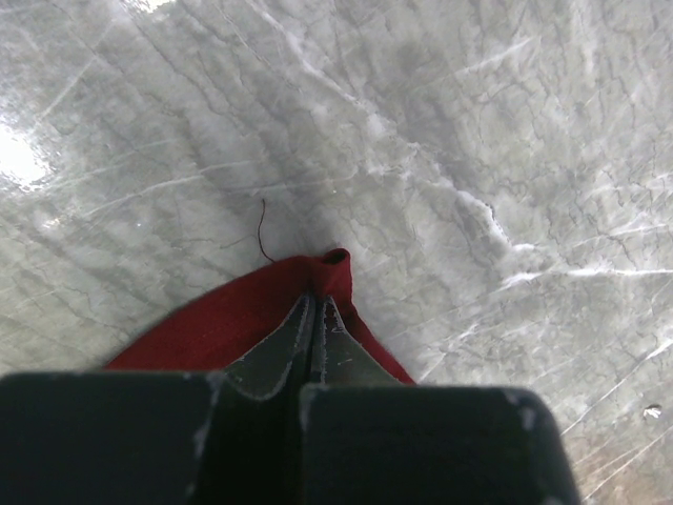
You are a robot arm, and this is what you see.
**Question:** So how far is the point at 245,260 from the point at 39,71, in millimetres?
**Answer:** 74 millimetres

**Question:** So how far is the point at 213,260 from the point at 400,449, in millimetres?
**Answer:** 115 millimetres

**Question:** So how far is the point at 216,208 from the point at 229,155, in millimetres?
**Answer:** 17 millimetres

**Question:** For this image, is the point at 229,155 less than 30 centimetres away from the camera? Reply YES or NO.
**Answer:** YES

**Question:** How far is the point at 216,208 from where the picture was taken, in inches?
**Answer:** 5.1 inches

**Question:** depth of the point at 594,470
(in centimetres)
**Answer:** 29.1 centimetres

